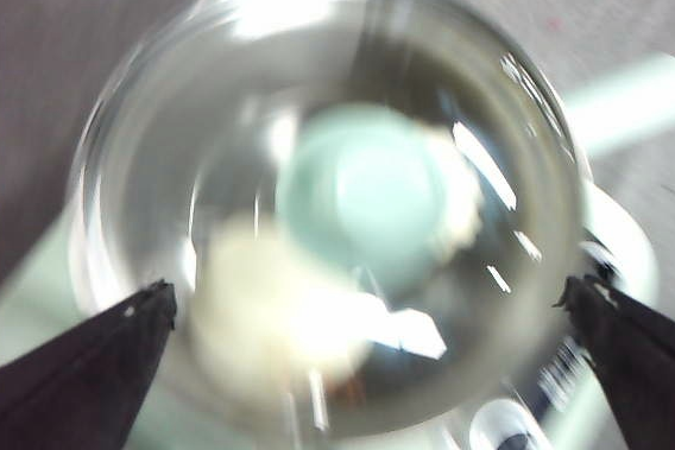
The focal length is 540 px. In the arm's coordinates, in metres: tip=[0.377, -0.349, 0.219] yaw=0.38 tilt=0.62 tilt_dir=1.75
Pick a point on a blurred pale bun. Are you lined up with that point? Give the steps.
Blurred pale bun: pixel (265, 319)
Going straight down, the gripper lands at: (351, 297)
Gap right in the image ≈ -0.029 m
Gap up in the image ≈ -0.007 m
Image right, in the arm's axes = (cos(yaw), sin(yaw)) = (cos(0.38), sin(0.38)) = (0.929, 0.371)
Image up, in the arm's axes = (-sin(yaw), cos(yaw)) = (-0.371, 0.929)
Move = gap right × image right + gap up × image up = -0.029 × (0.929, 0.371) + (-0.007) × (-0.371, 0.929) = (-0.024, -0.017) m
New position = tip + move = (0.377, -0.349) + (-0.024, -0.017) = (0.353, -0.366) m
Distance to move = √((-0.024)² + (-0.017)²) = 0.029 m
Lined up (within 0.02 m)? 0.029 ≥ 0.02, so no
